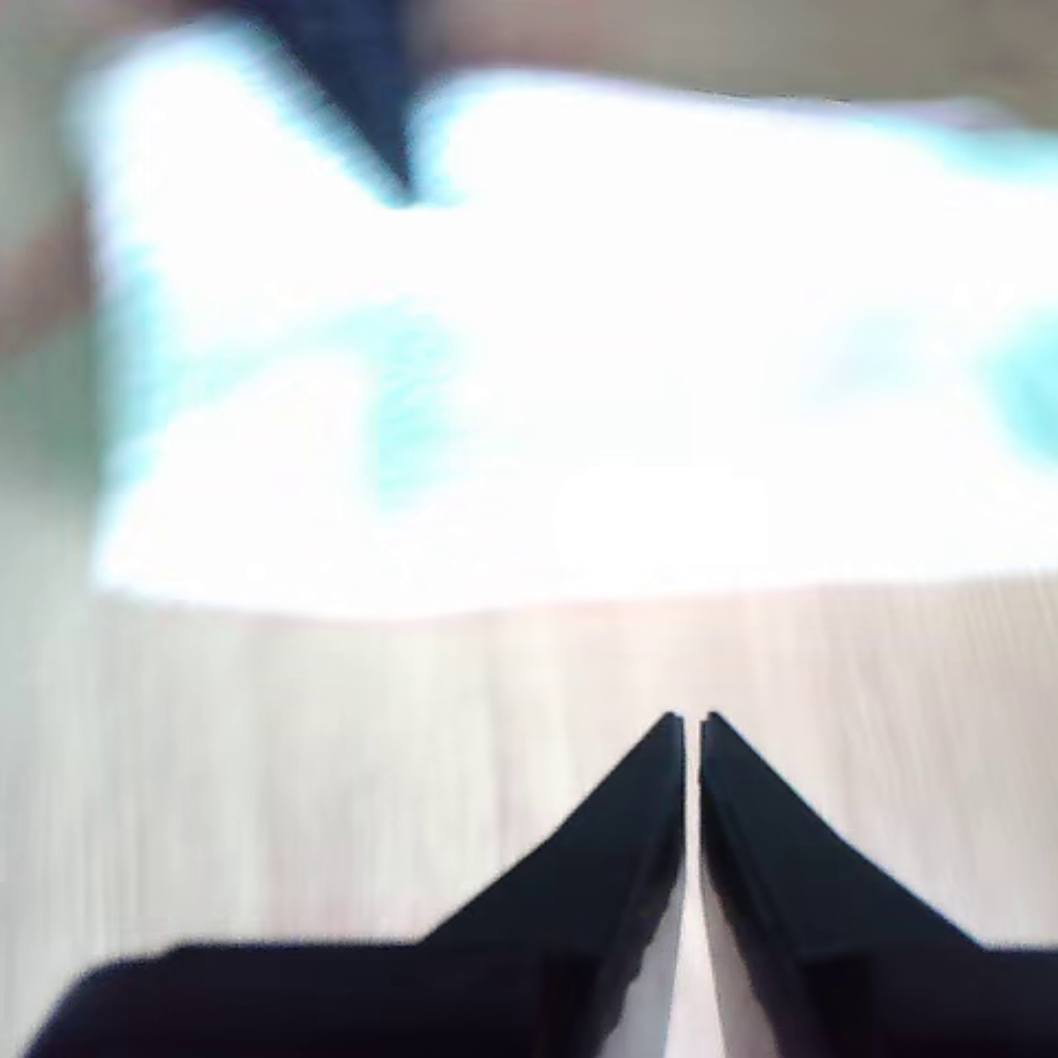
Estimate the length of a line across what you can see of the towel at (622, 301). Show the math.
Physical size ≈ 13.1 cm
Edges: (611, 80), (637, 595)
Size in the image = √((637 − 611)² + (595 − 80)²) = 516 px
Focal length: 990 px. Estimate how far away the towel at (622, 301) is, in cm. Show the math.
Depth = focal length × physical size / size in the image = 990 × 13.1 / 516 = 25.1 cm
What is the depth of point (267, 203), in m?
0.21
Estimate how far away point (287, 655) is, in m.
0.20
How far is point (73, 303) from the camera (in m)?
0.20
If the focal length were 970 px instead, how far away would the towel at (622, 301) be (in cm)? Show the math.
Depth = focal length × physical size / size in the image = 970 × 13.1 / 516 = 24.6 cm
